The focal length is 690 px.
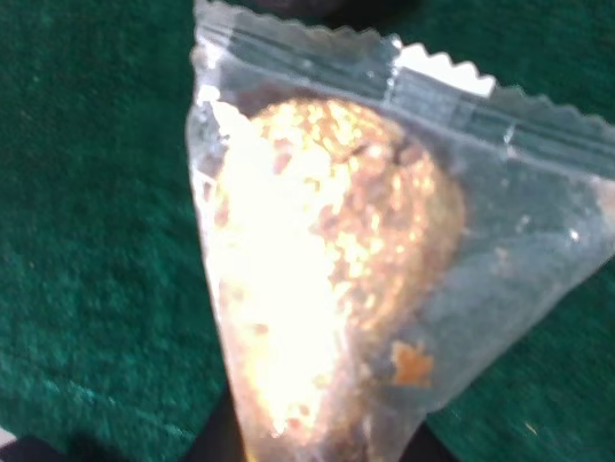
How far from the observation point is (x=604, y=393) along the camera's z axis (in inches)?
9.81

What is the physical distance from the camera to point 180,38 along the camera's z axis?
0.321 metres

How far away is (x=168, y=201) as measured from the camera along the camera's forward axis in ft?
1.115

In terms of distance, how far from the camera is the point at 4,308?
421mm

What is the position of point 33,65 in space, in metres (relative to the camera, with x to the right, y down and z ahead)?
(-0.149, -0.089, 0.374)

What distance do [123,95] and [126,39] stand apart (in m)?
0.027

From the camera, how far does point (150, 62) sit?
1.089 feet

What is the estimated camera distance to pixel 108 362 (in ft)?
1.252

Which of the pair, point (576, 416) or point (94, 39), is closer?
point (576, 416)

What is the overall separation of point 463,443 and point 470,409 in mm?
15

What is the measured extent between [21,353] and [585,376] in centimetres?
32.3

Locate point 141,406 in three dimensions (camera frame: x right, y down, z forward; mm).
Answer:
(-90, 95, 373)

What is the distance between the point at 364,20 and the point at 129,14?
0.416 ft

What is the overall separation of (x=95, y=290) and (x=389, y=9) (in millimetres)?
219

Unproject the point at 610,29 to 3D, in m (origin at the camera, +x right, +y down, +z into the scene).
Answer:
(0.098, -0.065, 0.230)

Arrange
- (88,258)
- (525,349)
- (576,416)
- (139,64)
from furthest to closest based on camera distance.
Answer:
1. (88,258)
2. (139,64)
3. (525,349)
4. (576,416)

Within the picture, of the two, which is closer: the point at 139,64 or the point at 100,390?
the point at 139,64

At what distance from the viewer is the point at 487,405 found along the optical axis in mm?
272

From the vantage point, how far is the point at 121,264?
0.364m

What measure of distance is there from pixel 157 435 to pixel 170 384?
0.032 m

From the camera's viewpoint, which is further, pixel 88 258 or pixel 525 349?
pixel 88 258

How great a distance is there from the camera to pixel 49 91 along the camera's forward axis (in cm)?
37.1

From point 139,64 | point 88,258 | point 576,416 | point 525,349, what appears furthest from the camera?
point 88,258
